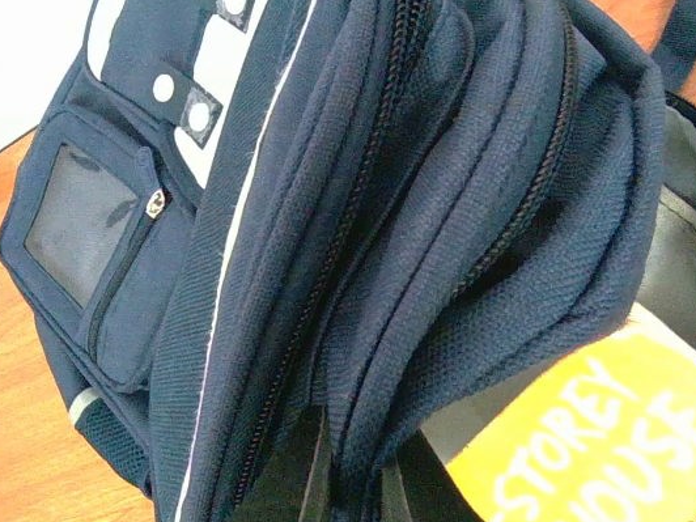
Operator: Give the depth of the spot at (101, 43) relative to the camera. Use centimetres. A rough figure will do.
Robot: 32
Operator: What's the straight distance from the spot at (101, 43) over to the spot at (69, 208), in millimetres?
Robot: 105
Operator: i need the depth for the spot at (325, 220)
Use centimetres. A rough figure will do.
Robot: 9
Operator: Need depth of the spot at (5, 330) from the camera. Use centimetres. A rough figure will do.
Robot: 47
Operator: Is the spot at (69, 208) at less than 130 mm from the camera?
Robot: No.
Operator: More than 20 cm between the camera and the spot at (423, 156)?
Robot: No.
